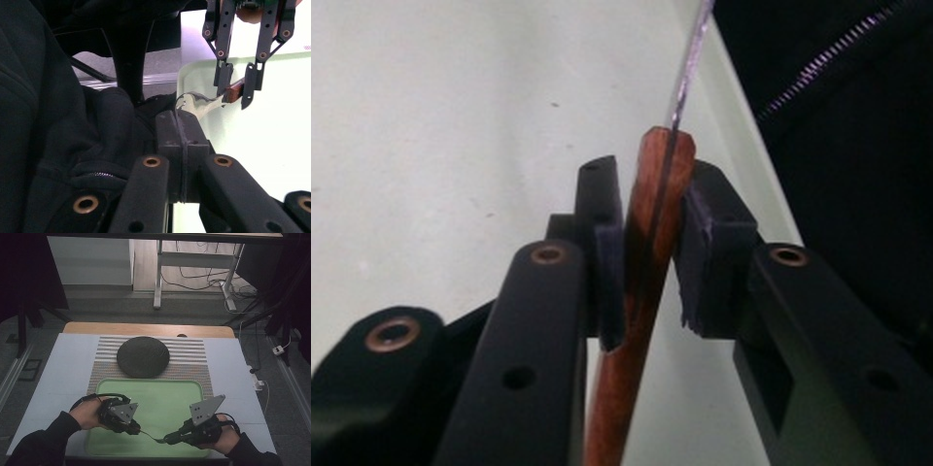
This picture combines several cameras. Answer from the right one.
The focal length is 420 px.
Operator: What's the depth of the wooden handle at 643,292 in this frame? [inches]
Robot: 3.8 in from the camera.
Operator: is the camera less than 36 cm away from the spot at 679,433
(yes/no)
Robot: Yes
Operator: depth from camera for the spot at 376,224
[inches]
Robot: 6.5 in, roughly.
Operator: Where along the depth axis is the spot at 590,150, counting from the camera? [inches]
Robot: Somewhere near 6.8 in.
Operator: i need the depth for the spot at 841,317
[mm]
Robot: About 64 mm.
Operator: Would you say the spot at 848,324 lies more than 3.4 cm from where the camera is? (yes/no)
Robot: Yes
